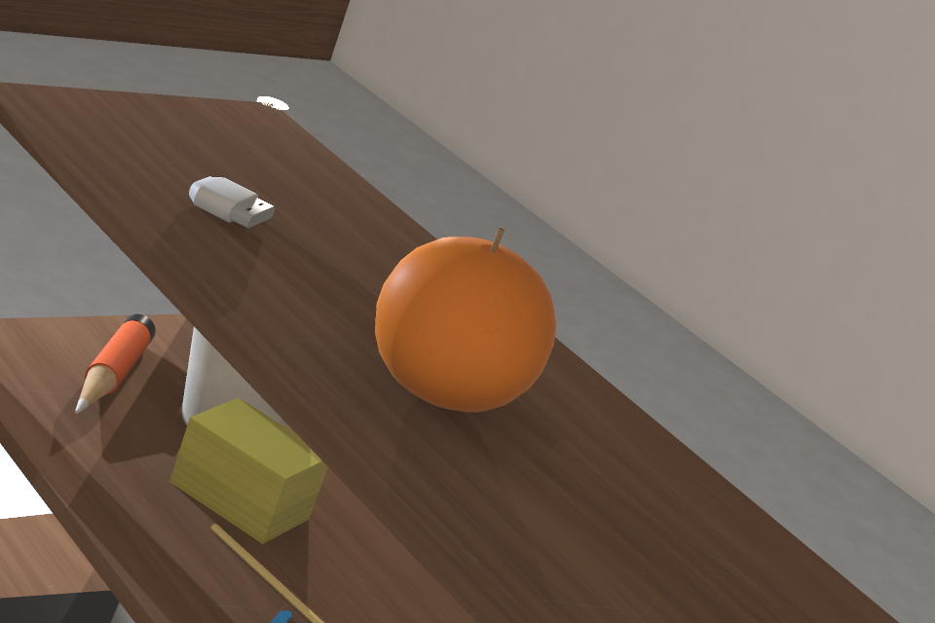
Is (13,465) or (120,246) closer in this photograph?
(120,246)

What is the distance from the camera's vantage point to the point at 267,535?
2.769ft

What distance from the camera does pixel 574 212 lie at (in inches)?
173.89

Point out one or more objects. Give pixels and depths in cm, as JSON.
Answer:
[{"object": "plug", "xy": [230, 201], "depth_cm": 81.2}]

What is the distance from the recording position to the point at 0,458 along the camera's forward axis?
1.109 m

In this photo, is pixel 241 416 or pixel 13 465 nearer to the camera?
pixel 241 416

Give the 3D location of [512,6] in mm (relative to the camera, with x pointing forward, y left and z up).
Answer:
(4557, -120, 811)

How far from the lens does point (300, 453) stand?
85.6cm

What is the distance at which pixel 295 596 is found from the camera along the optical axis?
81.4 centimetres

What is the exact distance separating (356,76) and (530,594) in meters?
4.504

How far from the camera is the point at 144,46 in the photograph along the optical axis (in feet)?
15.288

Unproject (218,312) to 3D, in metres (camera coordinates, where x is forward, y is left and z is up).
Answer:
(0.728, 0.106, -0.001)

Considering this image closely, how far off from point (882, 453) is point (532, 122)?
1331mm

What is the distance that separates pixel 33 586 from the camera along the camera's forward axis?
987mm

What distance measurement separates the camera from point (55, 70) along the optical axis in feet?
13.975

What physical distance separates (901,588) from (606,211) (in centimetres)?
138.2

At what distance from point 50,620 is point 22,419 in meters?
0.142

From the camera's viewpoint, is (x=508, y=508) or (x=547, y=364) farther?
(x=547, y=364)
